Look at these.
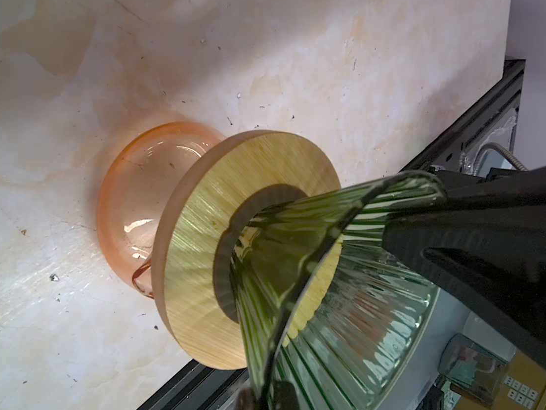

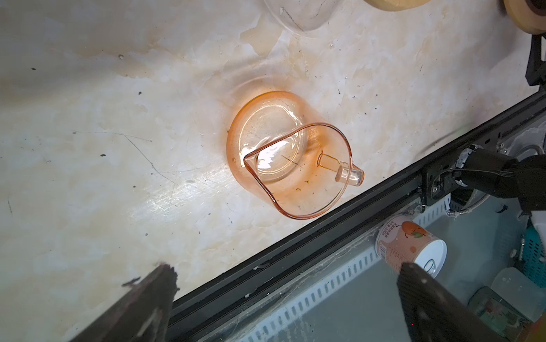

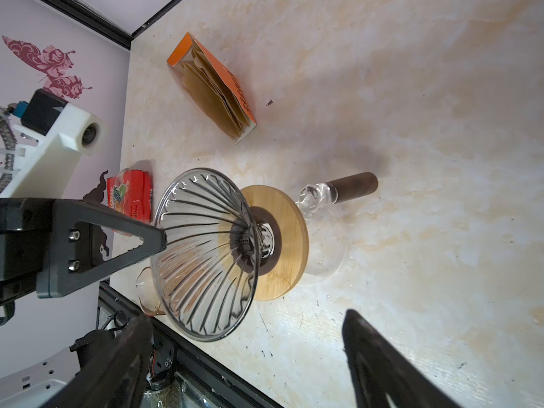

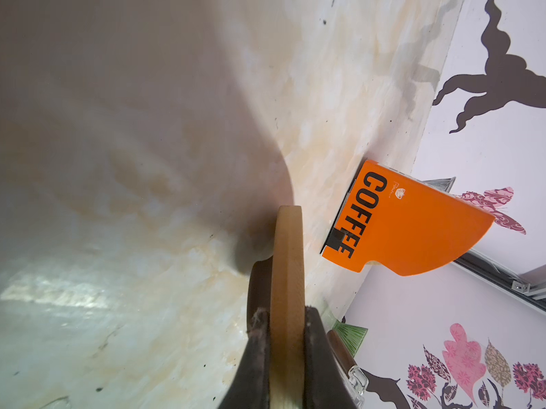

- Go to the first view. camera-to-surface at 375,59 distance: 12.5 inches.
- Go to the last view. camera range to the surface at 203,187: 3.8 inches.
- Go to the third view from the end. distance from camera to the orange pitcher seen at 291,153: 10.6 inches.
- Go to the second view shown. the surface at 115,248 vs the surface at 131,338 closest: The surface at 131,338.
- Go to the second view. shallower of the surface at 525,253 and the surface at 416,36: The surface at 416,36.
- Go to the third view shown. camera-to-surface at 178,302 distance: 6.8 inches.
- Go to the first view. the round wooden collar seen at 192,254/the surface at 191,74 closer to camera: The round wooden collar seen at 192,254.
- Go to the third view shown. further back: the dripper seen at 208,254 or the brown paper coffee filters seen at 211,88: The brown paper coffee filters.
